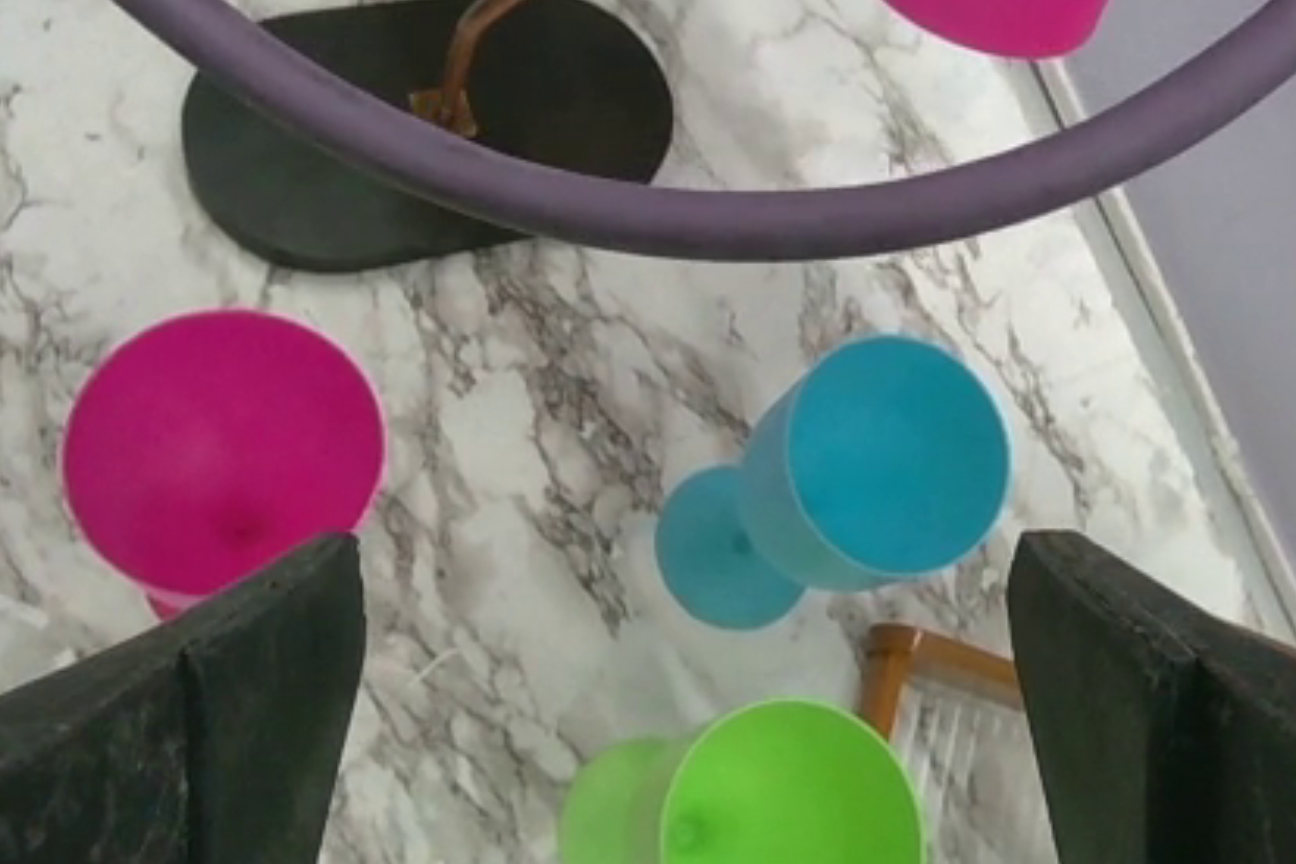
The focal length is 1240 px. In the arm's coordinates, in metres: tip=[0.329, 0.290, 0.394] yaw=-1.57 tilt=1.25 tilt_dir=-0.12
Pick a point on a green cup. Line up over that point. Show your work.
Green cup: at (756, 840)
Going straight down, the gripper lands at: (389, 758)
Error right in the picture ≈ 0.122 m
Error up in the picture ≈ -0.032 m
Picture right, in the arm's axes = (cos(yaw), sin(yaw)) = (cos(-1.57), sin(-1.57)) = (0.001, -1.000)
Picture up, in the arm's axes = (-sin(yaw), cos(yaw)) = (1.000, 0.001)
Move = error right * picture right + error up * picture up = 0.122 * (0.001, -1.000) + (-0.032) * (1.000, 0.001) = (-0.032, -0.122) m
Goal = tip + move = (0.329, 0.290) + (-0.032, -0.122) = (0.297, 0.168) m
Length of the move = sqrt((-0.032)^2 + (-0.122)^2) = 0.126 m
Already lined up (within 0.02 m)? 0.126 >= 0.02, so no
